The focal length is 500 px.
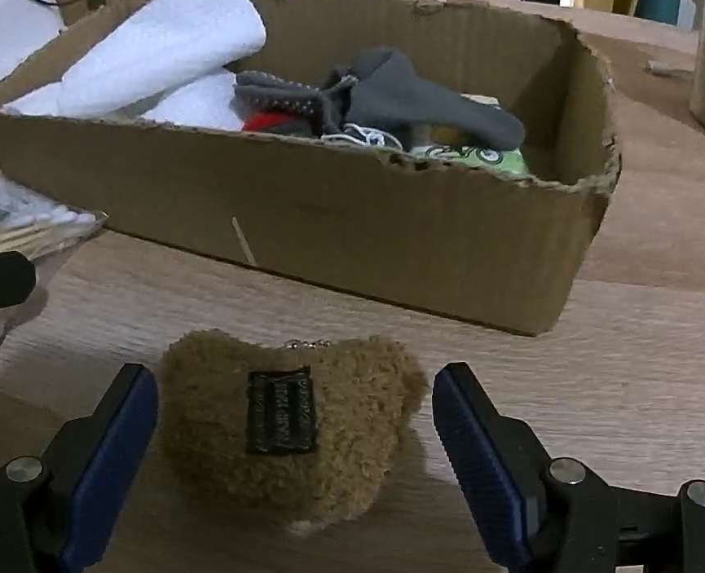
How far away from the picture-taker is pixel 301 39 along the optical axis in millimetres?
231

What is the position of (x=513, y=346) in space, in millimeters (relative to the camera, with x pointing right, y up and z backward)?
(55, -21, -165)

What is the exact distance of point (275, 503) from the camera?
0.11 m

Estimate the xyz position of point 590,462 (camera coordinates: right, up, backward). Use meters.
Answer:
(0.073, -0.054, -0.135)

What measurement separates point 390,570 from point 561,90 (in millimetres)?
202

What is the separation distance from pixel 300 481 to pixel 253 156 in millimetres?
86

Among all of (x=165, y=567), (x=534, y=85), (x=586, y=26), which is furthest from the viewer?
(x=586, y=26)

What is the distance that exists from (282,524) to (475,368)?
0.253 ft

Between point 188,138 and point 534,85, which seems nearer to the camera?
point 188,138

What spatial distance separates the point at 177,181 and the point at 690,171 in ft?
0.83

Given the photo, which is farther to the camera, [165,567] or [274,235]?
[274,235]

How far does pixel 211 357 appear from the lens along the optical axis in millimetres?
131

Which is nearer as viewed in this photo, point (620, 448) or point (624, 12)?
point (620, 448)

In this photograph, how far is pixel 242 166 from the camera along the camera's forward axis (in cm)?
13.9

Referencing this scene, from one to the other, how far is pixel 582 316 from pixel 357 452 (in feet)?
0.34

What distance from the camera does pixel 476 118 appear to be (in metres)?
0.18

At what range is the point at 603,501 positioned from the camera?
7.2cm

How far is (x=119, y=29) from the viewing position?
0.20 meters

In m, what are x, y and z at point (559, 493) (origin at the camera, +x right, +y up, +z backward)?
(0.036, -0.036, -0.076)

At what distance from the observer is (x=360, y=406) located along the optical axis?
0.12 metres

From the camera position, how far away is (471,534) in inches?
4.91

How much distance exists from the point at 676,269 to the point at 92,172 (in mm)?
240

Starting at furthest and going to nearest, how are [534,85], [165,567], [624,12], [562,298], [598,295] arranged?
[624,12]
[534,85]
[598,295]
[562,298]
[165,567]
